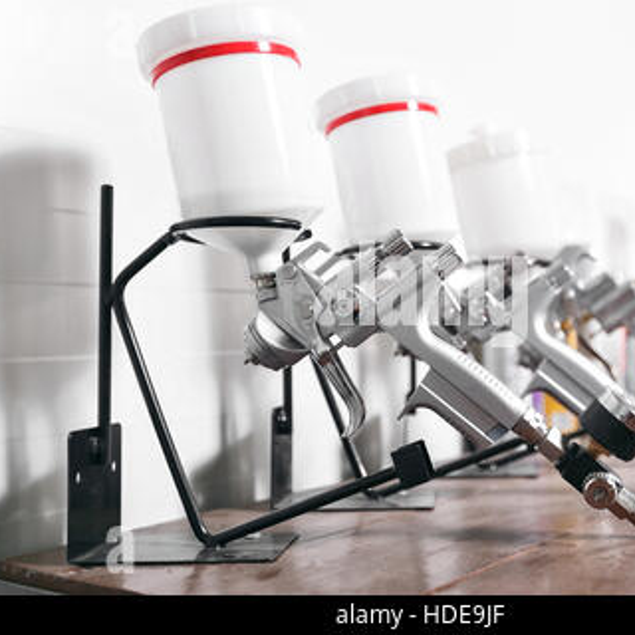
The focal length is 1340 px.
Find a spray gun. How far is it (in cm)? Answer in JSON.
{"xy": [451, 372], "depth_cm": 70.4}
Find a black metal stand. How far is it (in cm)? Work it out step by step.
Pixel: (108, 443)
Edge pixels: (104, 185), (215, 558)
Size in pixels = sqrt((215 - 104)**2 + (558 - 185)**2) = 389 px
Physical size ~ 21.8 cm
Depth = focal length * physical size / size in pixels = 1340 * 21.8 / 389 = 75.1 cm
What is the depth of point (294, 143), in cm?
72.6
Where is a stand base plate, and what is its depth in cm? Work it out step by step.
Pixel: (183, 550)
Edge pixels: (70, 560), (296, 538)
Size in pixels = sqrt((296 - 70)**2 + (560 - 538)**2) = 227 px
Physical size ~ 12.5 cm
Depth = focal length * physical size / size in pixels = 1340 * 12.5 / 227 = 73.8 cm
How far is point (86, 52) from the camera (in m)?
0.832
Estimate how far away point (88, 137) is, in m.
0.832
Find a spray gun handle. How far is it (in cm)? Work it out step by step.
Pixel: (578, 372)
Edge pixels: (526, 286), (634, 457)
Size in pixels = sqrt((634 - 526)**2 + (457 - 286)**2) = 202 px
Physical size ~ 12.6 cm
Depth = focal length * physical size / size in pixels = 1340 * 12.6 / 202 = 83.6 cm
